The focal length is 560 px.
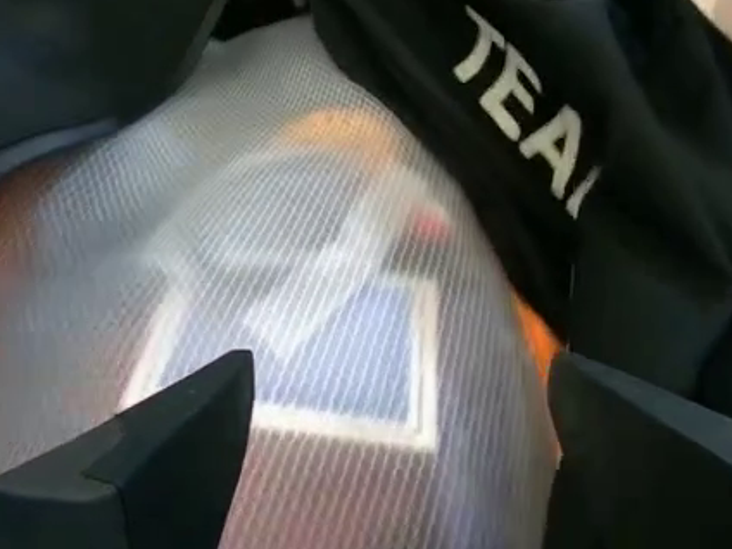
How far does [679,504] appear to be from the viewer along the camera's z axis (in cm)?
7.2

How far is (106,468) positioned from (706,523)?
0.235ft

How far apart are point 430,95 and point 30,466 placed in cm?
16.5

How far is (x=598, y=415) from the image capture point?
0.090 meters

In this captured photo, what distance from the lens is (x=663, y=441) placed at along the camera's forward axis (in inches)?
2.95

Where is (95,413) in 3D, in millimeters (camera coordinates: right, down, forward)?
(-73, 37, 146)

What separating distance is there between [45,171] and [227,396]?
0.438 ft

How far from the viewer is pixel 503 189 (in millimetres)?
187

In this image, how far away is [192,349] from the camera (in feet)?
0.496

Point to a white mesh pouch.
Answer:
(270, 318)

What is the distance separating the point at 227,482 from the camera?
9.6cm

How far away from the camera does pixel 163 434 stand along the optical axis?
0.072 m

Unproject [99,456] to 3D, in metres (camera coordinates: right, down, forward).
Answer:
(-0.032, 0.022, 0.064)

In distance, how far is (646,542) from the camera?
79 mm
